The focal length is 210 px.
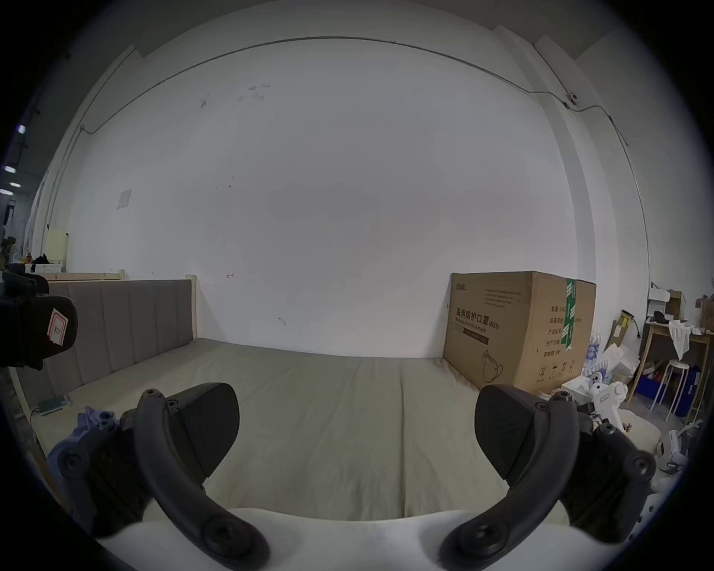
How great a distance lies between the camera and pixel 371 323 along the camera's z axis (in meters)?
1.11

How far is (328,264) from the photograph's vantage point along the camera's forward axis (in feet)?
3.58

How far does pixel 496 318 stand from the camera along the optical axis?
2.331 feet

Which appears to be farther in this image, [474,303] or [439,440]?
[474,303]

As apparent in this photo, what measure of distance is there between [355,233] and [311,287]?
36.4 centimetres

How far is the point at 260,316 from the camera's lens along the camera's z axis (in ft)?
3.57

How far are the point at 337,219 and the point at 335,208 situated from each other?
0.211ft

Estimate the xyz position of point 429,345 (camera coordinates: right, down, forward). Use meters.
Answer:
(0.415, 0.344, 1.132)

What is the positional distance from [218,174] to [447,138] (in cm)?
149.3

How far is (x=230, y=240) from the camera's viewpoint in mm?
1063

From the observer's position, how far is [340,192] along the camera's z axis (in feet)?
3.52

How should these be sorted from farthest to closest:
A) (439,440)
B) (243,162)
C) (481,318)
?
(243,162) > (481,318) > (439,440)

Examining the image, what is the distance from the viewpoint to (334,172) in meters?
1.07

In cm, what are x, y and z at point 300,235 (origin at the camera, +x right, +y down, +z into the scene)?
(-30.2, -26.6, 107.8)

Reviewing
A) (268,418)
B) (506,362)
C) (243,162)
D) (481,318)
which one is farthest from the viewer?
(243,162)

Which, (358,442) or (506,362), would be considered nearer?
(358,442)

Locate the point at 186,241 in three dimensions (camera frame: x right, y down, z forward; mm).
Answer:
(-1094, -287, 1047)

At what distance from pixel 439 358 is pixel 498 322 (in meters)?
0.51

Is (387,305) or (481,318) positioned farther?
(387,305)

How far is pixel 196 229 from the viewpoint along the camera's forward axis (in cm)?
104.8

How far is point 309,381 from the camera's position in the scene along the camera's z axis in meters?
0.76

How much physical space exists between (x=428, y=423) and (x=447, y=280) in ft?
2.61

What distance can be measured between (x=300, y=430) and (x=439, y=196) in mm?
1264
